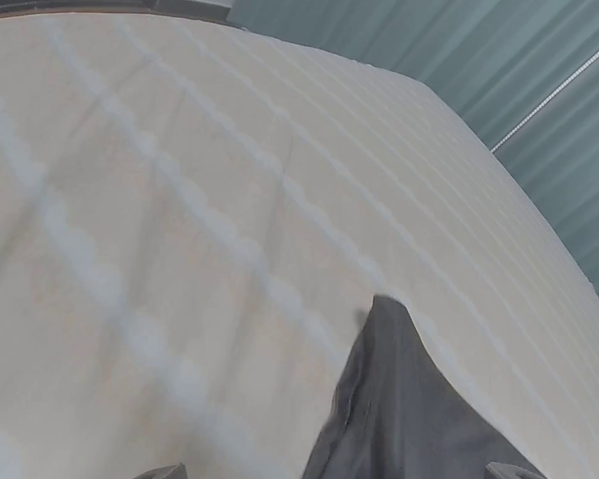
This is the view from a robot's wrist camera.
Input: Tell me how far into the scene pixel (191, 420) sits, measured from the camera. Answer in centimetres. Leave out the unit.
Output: 12
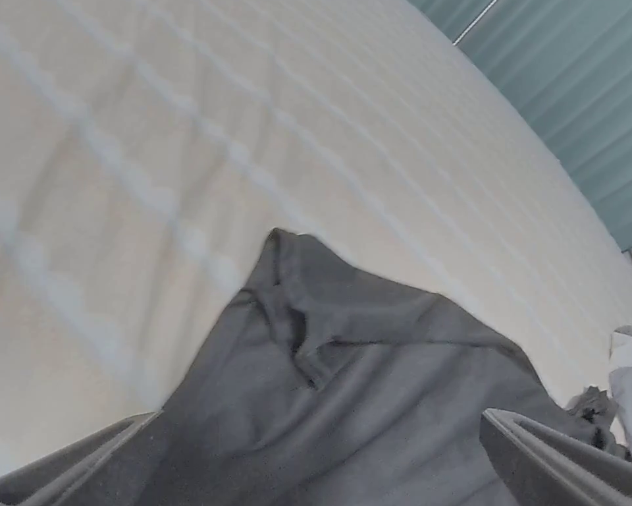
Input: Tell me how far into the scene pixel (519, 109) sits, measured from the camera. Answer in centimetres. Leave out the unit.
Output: 131
